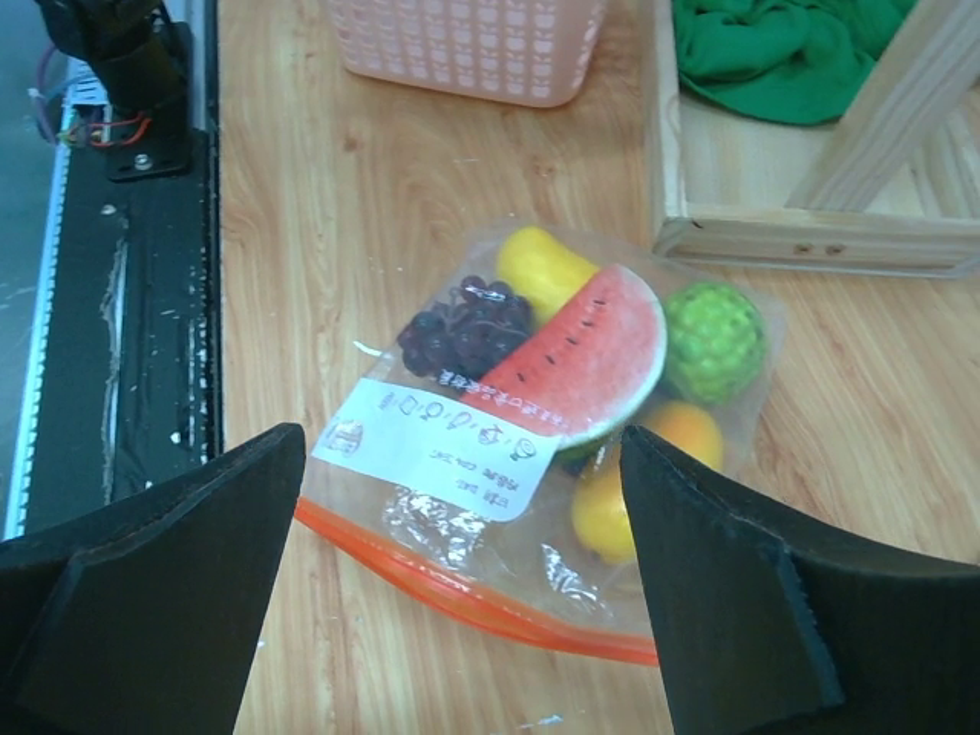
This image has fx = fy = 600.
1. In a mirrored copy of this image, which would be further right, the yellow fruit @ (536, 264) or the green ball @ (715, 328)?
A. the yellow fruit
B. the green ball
A.
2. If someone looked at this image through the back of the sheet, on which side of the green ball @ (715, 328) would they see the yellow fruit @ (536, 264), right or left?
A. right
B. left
A.
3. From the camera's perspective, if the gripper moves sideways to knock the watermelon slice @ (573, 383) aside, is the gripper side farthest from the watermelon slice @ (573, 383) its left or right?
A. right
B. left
B.
